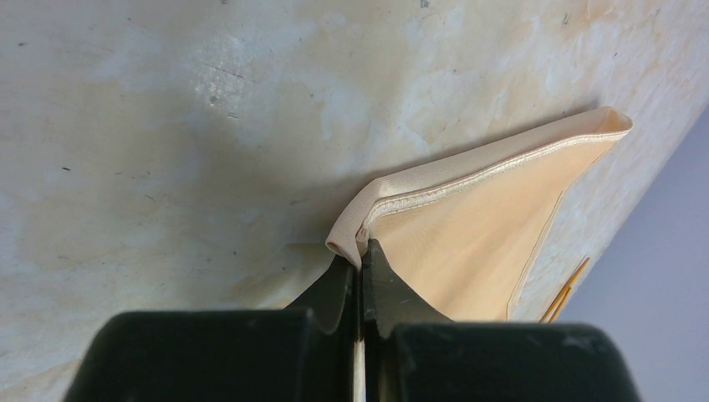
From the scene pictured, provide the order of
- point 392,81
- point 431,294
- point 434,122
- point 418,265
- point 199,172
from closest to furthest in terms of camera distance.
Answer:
point 199,172, point 392,81, point 434,122, point 418,265, point 431,294

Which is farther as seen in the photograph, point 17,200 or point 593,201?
point 593,201

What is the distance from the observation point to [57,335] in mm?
93

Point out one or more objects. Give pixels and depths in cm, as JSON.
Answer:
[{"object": "napkin", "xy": [468, 226], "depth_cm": 21.2}]

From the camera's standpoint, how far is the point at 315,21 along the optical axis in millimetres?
95

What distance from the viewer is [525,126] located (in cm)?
20.1

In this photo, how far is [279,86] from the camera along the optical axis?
0.10 meters

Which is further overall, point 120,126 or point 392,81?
point 392,81

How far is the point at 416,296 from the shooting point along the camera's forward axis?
8.9 cm

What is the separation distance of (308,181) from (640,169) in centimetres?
51.2

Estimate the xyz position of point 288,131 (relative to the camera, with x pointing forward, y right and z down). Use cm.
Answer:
(10.7, -2.1, -2.1)

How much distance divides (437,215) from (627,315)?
64.9 centimetres

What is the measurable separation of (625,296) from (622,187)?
29.5 centimetres

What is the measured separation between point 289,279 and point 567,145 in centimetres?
18.5

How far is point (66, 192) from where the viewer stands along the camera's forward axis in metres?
0.08

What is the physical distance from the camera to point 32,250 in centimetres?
8.0

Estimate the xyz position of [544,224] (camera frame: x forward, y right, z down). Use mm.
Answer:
(305, 156, 19)

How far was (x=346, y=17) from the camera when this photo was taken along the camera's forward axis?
100 mm
